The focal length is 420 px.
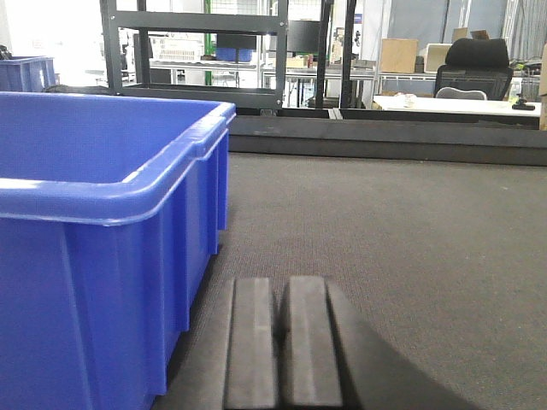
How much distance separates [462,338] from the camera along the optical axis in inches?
14.66

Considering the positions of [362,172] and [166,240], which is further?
[362,172]

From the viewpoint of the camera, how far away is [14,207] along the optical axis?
0.658 feet

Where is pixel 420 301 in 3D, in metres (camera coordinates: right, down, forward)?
(0.147, 0.111, 0.429)

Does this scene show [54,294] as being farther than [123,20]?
No

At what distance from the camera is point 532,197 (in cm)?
74.1

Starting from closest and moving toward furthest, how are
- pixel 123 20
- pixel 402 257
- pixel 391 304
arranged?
pixel 391 304 → pixel 402 257 → pixel 123 20

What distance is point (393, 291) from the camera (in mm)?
444

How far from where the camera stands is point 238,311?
0.10 meters

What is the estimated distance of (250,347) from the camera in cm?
8.4

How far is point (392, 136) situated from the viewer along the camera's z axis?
964 millimetres

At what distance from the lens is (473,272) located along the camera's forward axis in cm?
48.7

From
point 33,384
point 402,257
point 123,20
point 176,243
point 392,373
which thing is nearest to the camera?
point 392,373

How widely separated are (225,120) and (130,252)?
222mm

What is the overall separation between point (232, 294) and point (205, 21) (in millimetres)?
1655

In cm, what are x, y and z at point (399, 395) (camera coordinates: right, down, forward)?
(1.9, 3.2, 6.6)

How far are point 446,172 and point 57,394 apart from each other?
2.661 ft

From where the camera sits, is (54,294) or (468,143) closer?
(54,294)

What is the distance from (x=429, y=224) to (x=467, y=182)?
252 mm

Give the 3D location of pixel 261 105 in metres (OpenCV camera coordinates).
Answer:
(-0.050, -0.360, 1.778)

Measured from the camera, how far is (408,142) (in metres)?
0.96

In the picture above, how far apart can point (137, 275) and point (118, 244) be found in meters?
0.03

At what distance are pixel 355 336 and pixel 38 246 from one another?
0.607ft
